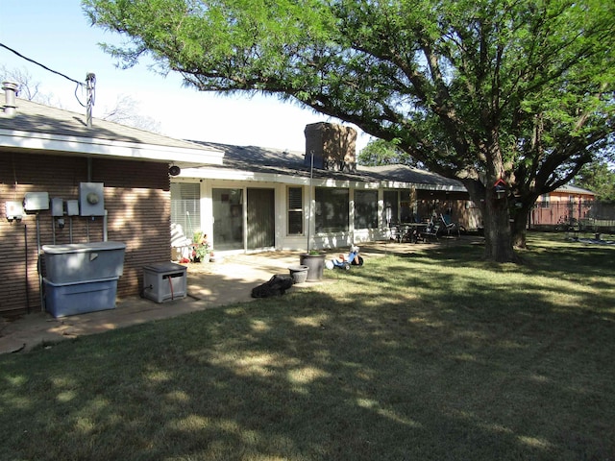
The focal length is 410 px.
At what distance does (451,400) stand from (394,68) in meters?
9.01

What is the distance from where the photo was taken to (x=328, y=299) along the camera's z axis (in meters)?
6.71

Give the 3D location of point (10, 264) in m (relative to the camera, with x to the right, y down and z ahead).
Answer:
(-4.09, 0.47, 5.63)

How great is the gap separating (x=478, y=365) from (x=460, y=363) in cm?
16

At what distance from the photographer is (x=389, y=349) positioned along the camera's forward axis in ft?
14.8

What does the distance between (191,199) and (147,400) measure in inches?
310

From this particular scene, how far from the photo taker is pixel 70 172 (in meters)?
6.14

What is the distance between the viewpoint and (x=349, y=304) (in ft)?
20.9

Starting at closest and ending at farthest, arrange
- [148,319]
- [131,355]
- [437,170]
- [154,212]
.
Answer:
[131,355] < [148,319] < [154,212] < [437,170]

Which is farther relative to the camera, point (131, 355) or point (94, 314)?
point (94, 314)

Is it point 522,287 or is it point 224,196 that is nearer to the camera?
point 522,287

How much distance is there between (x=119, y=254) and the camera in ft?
19.6

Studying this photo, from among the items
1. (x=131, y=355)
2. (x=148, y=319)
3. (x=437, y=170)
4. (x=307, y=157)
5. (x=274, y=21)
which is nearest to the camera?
(x=131, y=355)

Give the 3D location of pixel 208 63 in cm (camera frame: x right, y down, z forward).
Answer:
(-224, -375, 921)

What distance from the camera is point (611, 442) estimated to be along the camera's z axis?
9.09 ft

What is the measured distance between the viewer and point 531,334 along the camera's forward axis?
5.01 m

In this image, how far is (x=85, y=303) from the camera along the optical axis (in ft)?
19.2

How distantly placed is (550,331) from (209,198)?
27.4 ft

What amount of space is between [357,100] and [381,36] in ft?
4.95

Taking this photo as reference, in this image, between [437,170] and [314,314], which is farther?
[437,170]

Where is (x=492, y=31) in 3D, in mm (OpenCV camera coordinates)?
(3867, -4168, 8562)

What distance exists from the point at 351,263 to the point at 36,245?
633 centimetres

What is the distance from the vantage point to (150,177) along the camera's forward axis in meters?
6.98
